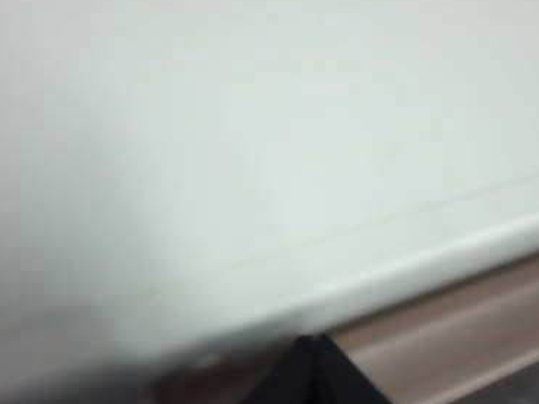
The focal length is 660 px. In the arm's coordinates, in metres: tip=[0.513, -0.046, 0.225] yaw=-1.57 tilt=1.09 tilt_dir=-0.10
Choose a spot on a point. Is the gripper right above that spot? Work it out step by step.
Point: pixel (308, 349)
Spot straight below the gripper: (313, 395)
Error right in the image ≈ -0.002 m
Error up in the image ≈ 0.004 m
Image right, in the arm's axes = (cos(yaw), sin(yaw)) = (cos(-1.57), sin(-1.57)) = (0.001, -1.000)
Image up, in the arm's axes = (-sin(yaw), cos(yaw)) = (1.000, 0.001)
Move = error right × image right + error up × image up = -0.002 × (0.001, -1.000) + 0.004 × (1.000, 0.001) = (0.004, 0.002) m
New position = tip + move = (0.513, -0.046) + (0.004, 0.002) = (0.517, -0.044) m
Distance to move = √(0.004² + 0.002²) = 0.004 m
Lined up (within 0.02 m)? 0.004 < 0.02, so yes
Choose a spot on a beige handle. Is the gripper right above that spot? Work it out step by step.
Beige handle: pixel (508, 319)
Spot straight below the gripper: (313, 395)
Error right in the image ≈ 0.051 m
Error up in the image ≈ 0.031 m
Image right, in the arm's axes = (cos(yaw), sin(yaw)) = (cos(-1.57), sin(-1.57)) = (0.001, -1.000)
Image up, in the arm's axes = (-sin(yaw), cos(yaw)) = (1.000, 0.001)
Move = error right × image right + error up × image up = 0.051 × (0.001, -1.000) + 0.031 × (1.000, 0.001) = (0.031, -0.051) m
New position = tip + move = (0.513, -0.046) + (0.031, -0.051) = (0.544, -0.097) m
Distance to move = √(0.031² + (-0.051)²) = 0.060 m
Lined up (within 0.02 m)? 0.060 ≥ 0.02, so no
